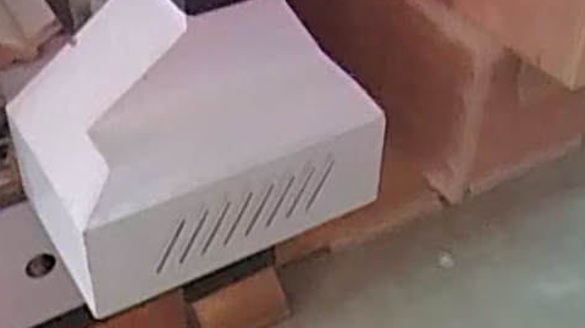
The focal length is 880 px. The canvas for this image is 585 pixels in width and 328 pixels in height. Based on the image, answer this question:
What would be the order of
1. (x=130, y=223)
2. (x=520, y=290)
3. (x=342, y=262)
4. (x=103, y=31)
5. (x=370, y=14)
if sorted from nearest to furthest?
(x=130, y=223) → (x=103, y=31) → (x=370, y=14) → (x=520, y=290) → (x=342, y=262)

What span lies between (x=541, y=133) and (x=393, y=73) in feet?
0.825

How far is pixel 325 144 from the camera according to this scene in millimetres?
1104

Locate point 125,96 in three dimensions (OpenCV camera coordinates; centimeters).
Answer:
(-20.0, -8.0, 104.3)

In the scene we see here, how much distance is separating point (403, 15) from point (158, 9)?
1.420 ft

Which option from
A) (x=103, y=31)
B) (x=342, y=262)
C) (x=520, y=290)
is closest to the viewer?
(x=103, y=31)

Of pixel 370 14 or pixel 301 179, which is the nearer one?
pixel 301 179

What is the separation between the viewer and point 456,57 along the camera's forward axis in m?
1.321

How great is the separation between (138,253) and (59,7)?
1.644 feet

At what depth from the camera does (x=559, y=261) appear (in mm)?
1857

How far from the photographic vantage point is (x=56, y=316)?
1.471m

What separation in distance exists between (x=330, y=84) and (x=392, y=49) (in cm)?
32.1

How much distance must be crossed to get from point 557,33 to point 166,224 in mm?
584

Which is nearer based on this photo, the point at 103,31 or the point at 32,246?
the point at 103,31

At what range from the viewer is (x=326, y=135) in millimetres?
1112

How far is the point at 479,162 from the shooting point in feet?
4.547

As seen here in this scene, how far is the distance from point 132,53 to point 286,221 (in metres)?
0.289

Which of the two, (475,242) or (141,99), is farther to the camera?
(475,242)

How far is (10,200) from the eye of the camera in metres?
1.237

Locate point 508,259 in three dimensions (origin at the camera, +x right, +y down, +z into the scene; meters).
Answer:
(0.461, 0.203, 1.900)

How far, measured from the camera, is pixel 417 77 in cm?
139.7

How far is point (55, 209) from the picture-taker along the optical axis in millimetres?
1097

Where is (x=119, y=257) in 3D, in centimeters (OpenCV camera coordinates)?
(-19.9, 10.8, 101.2)
